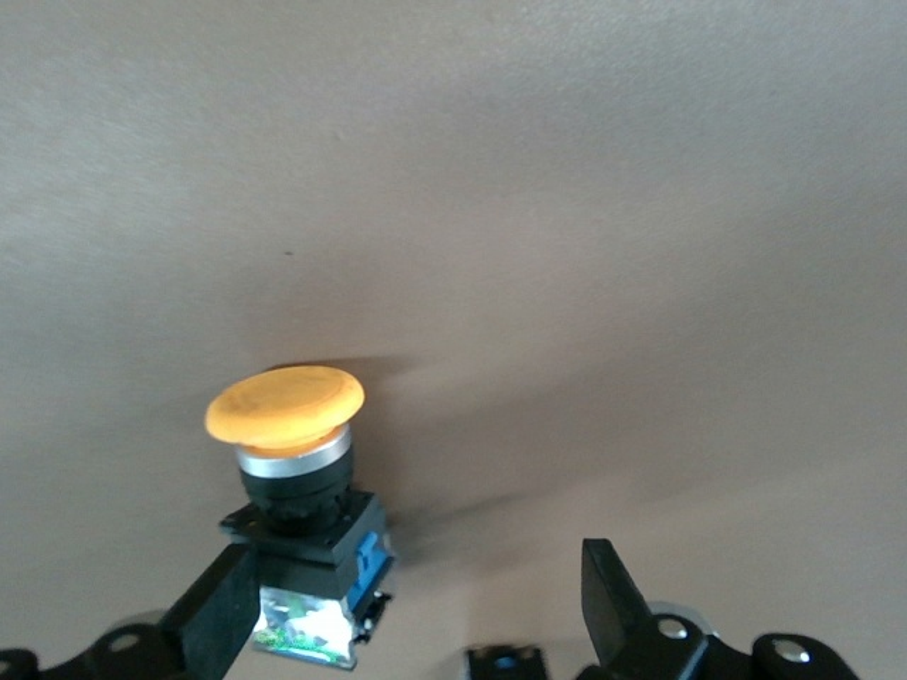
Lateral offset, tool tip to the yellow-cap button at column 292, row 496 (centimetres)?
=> 3.0 left
